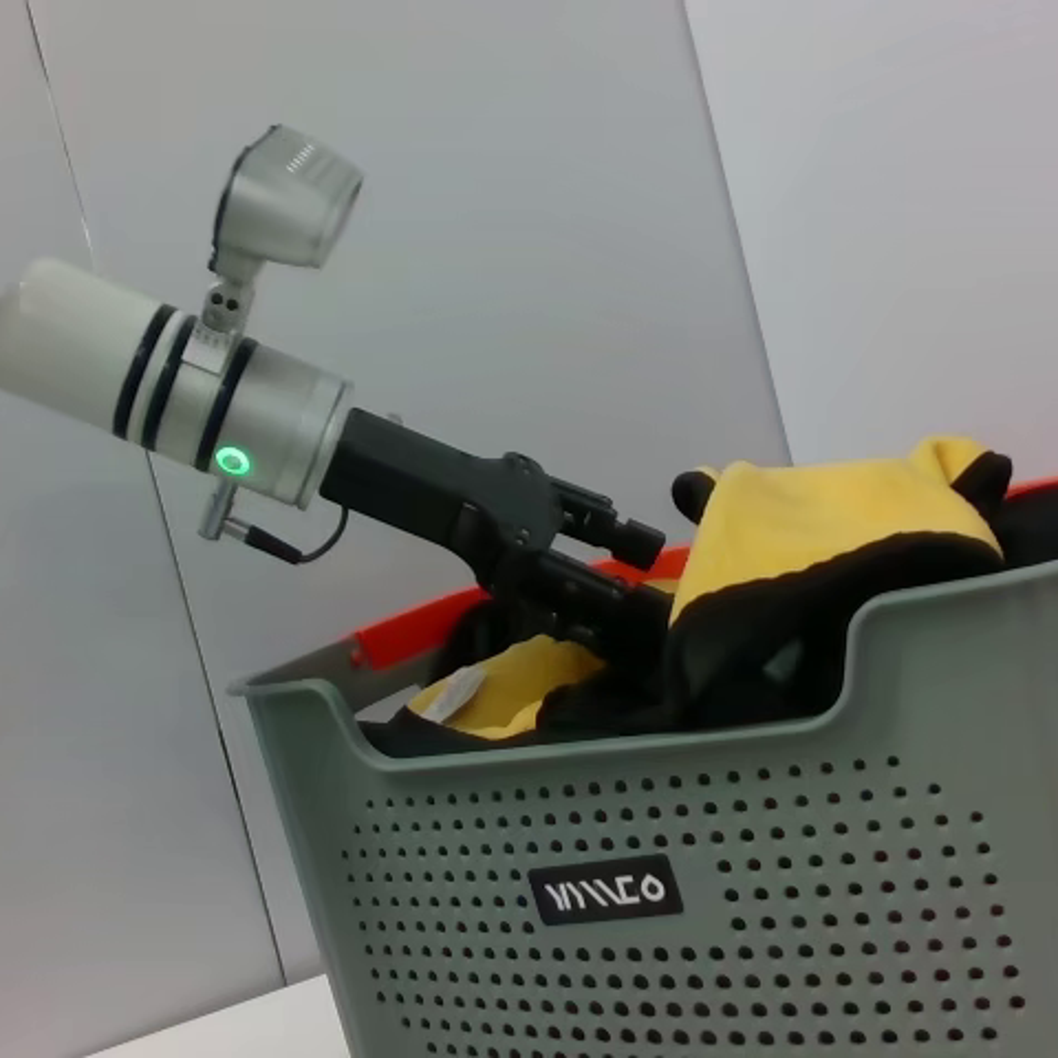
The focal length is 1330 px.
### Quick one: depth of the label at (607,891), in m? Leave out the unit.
0.480

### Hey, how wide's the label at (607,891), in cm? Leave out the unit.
2.1

